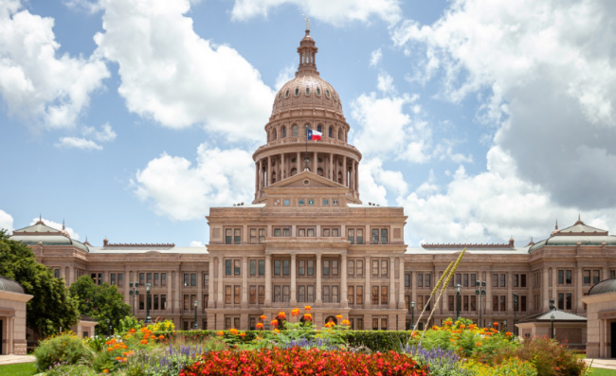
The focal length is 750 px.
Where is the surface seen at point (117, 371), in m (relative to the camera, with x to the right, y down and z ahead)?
(-6.68, 6.47, 26.33)

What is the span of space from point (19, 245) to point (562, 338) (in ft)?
172

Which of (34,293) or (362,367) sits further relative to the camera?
(34,293)

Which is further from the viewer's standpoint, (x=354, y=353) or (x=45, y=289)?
(x=45, y=289)

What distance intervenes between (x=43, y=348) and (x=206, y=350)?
1206 centimetres

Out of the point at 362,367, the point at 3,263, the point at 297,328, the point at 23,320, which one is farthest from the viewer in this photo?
the point at 3,263

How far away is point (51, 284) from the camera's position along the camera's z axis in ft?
220

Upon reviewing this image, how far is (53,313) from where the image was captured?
6638cm

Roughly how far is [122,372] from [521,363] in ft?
48.6

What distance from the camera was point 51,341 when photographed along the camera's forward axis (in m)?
34.6

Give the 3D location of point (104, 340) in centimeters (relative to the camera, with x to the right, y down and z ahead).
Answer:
(-934, 701, 3441)

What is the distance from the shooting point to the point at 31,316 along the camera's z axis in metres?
64.0

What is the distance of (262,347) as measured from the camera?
26359 mm

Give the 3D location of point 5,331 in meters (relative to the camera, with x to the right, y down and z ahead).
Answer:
(-20.88, 9.87, 51.62)

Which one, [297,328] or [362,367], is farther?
[297,328]

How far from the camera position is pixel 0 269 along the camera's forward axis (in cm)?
6456

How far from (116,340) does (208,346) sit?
18.6 ft

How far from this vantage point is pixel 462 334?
115ft

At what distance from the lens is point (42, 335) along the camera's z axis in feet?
212

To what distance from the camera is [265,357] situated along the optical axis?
23.8 metres

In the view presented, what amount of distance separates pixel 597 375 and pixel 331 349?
16.5m

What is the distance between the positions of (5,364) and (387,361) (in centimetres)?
2601

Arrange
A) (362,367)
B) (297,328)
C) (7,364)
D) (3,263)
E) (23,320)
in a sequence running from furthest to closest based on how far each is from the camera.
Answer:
(3,263)
(23,320)
(7,364)
(297,328)
(362,367)
